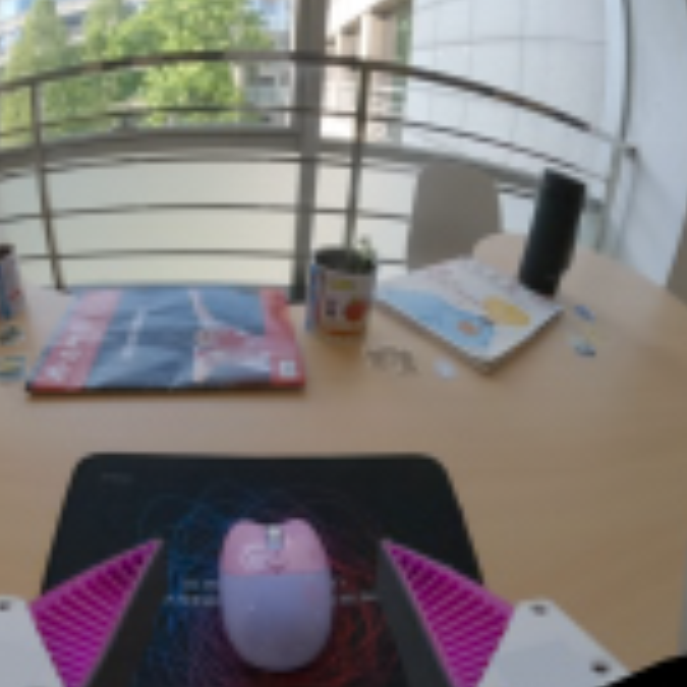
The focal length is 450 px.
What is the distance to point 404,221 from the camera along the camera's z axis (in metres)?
1.83

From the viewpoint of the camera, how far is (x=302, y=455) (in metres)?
0.35

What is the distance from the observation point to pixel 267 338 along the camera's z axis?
47.7 cm

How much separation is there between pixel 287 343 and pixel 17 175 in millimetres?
1824

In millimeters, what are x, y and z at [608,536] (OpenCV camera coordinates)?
(246, 160, 315)

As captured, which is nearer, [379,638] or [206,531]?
[379,638]

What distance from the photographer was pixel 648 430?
0.45 meters

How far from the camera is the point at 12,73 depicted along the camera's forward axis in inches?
48.22

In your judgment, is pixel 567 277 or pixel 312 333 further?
pixel 567 277

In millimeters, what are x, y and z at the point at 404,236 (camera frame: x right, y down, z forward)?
(272, -461, 1880)

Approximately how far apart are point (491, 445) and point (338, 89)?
1592 millimetres

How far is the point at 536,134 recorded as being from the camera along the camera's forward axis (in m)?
1.82

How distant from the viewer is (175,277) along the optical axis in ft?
6.13

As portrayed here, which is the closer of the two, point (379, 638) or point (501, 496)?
point (379, 638)

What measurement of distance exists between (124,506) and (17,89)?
6.248 ft

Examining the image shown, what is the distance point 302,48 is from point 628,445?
1.67m

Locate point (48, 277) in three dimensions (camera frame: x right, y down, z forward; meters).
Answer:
(-1.342, -0.342, 1.722)

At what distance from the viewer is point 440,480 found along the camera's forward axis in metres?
0.35

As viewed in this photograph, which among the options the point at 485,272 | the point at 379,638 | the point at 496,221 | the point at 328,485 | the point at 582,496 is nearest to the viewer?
the point at 379,638

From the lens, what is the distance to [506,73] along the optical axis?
8.712 ft

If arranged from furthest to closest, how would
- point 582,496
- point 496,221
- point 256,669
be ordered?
point 496,221 > point 582,496 > point 256,669

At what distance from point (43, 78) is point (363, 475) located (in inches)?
74.79

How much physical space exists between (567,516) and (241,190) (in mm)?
1700
